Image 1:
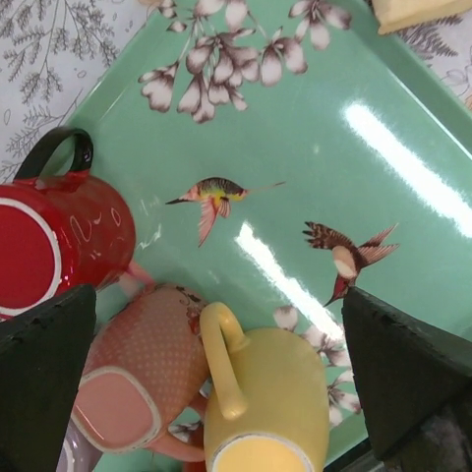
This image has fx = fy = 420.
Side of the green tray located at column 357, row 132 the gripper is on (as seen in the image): left
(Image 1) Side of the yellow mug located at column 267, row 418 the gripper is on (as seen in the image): left
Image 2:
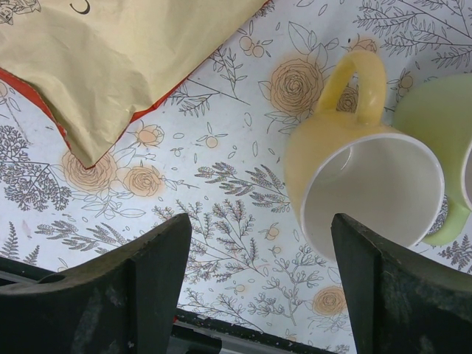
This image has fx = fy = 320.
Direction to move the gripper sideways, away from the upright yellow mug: left.
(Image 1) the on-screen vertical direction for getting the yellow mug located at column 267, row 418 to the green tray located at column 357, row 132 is up
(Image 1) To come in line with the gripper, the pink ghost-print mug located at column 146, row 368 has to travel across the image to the right.
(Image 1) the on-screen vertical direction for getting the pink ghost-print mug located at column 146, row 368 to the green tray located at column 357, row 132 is up
